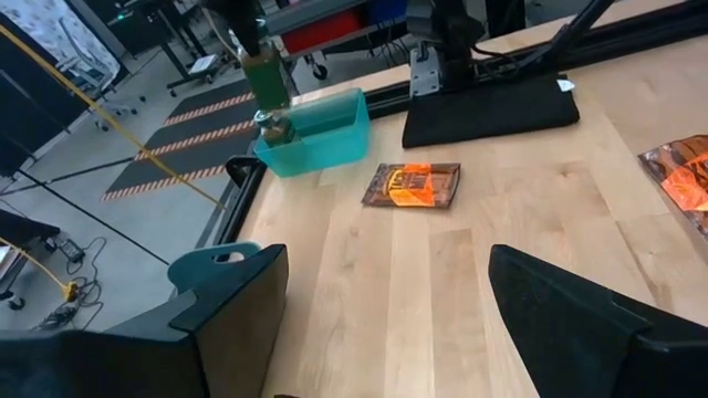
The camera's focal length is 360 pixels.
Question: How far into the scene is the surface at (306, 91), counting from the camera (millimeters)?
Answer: 2893

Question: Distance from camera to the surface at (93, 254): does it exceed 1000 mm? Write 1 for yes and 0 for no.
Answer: 1

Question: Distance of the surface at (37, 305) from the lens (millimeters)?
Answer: 2234

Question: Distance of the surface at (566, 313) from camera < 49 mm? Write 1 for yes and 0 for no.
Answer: 0

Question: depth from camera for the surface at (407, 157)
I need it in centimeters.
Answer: 54.2

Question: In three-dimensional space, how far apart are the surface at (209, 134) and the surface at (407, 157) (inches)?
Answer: 117.1

